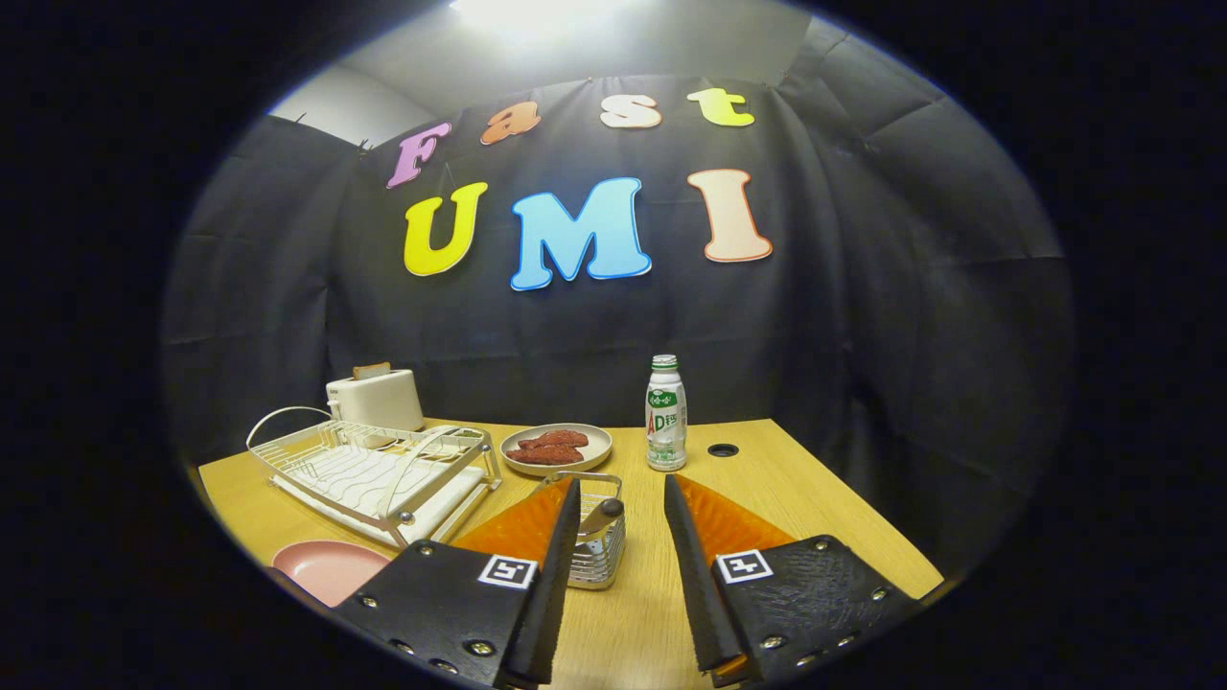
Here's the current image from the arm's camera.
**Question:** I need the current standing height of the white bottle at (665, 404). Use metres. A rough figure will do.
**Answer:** 0.18

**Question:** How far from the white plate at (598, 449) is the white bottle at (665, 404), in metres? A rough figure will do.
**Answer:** 0.17

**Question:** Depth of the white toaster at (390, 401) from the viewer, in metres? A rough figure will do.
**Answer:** 0.52

